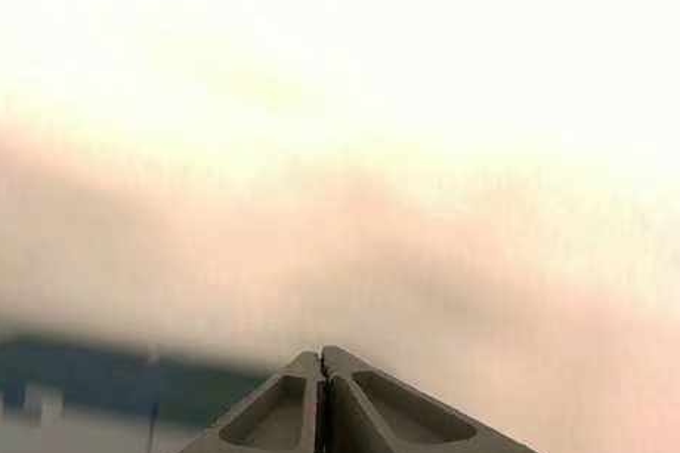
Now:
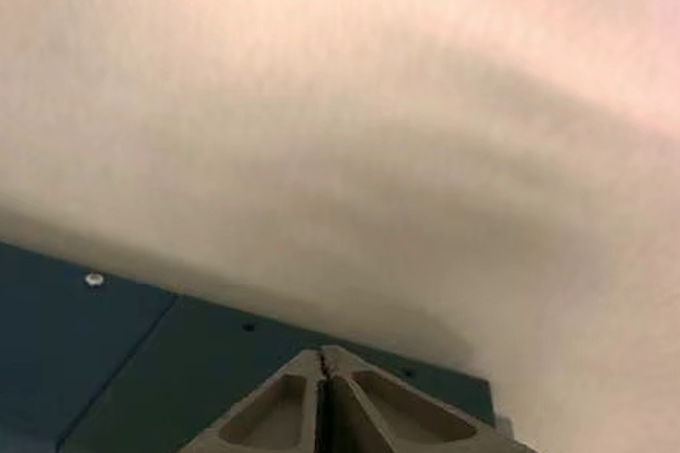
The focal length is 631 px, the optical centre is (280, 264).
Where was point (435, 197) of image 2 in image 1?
hidden
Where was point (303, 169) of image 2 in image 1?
hidden
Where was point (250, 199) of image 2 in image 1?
hidden
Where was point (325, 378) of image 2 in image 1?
on the gripper
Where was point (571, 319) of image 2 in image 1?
out of view
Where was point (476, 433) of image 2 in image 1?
on the gripper
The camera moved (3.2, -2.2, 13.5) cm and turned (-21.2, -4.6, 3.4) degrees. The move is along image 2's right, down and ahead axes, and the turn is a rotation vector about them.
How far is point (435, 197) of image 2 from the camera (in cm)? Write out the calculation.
In image 1: hidden, so can't triangulate
Estimated depth ≈ 17.6 cm
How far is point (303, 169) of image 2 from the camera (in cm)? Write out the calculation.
In image 1: hidden, so can't triangulate
Estimated depth ≈ 18.1 cm
